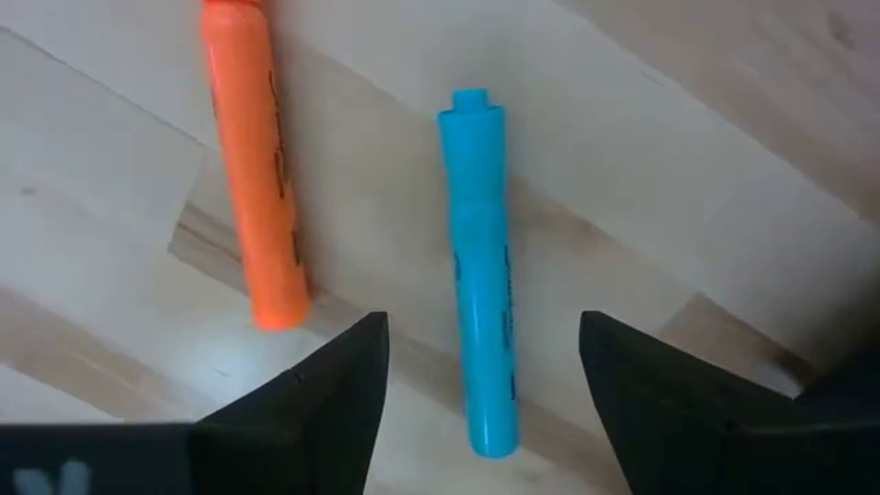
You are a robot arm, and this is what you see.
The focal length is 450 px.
If the blue marker at pixel 472,123 is towed to the right on screen, is it being pulled toward the orange marker at pixel 234,19? no
If the orange marker at pixel 234,19 were pushed a little toward the left edge of the frame, would it get farther from the centre? yes
